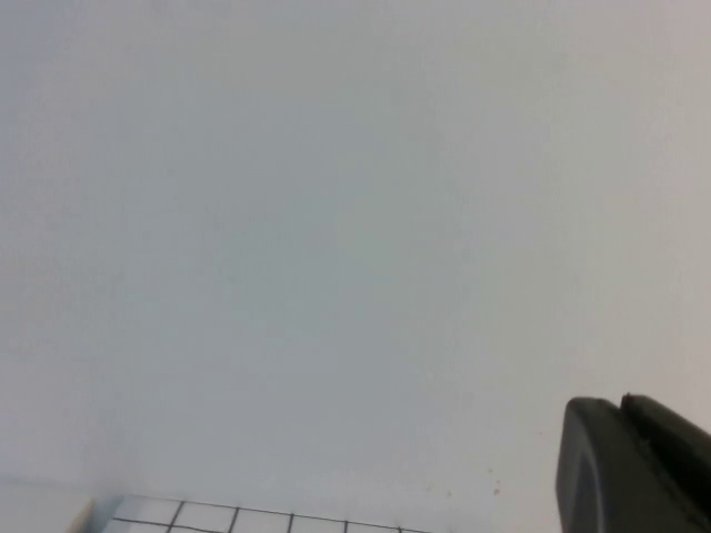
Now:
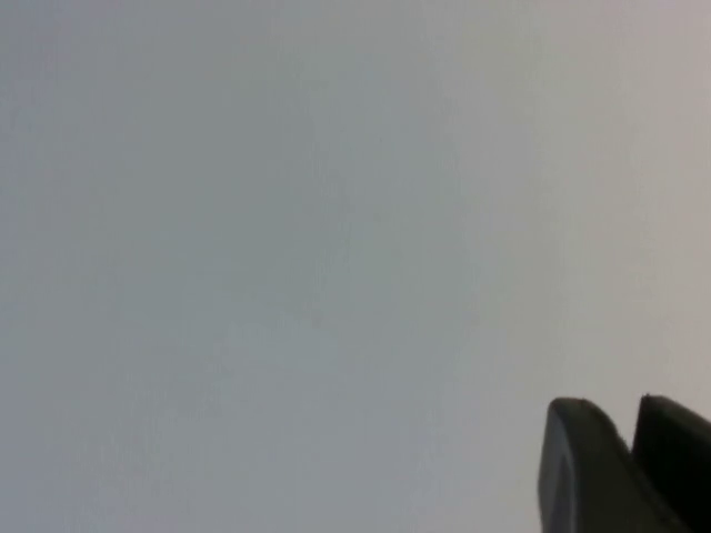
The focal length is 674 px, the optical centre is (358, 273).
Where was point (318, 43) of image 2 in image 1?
out of view
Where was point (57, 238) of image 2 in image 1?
out of view
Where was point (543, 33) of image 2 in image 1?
out of view
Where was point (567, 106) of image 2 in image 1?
out of view
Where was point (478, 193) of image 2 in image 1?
out of view
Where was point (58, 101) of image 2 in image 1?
out of view
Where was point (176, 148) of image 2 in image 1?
out of view
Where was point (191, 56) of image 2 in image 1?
out of view
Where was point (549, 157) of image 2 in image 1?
out of view
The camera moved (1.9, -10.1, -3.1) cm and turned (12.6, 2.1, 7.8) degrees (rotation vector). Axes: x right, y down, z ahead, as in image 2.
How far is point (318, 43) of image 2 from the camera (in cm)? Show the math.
Match in image 1: out of view, so can't triangulate
Estimated depth ≈ 36.6 cm
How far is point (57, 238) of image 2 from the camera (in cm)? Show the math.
Match in image 1: out of view, so can't triangulate
Estimated depth ≈ 37.3 cm
